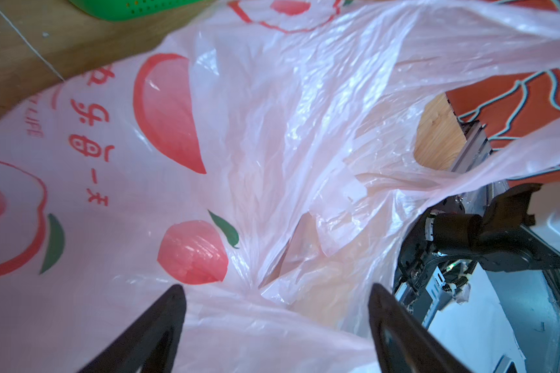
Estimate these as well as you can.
(1) how far ahead along the gripper direction is the plastic bag located at x=293, y=104
I need it in cm. Leave out the unit.
Solution: 5.3
(2) what in-plane offset gets the end effector aligned with the plastic bag located at x=293, y=104 in the wrist cam view
I need it in cm. Leave out the unit. Count right and up as positive.
Solution: 1.0, 6.6
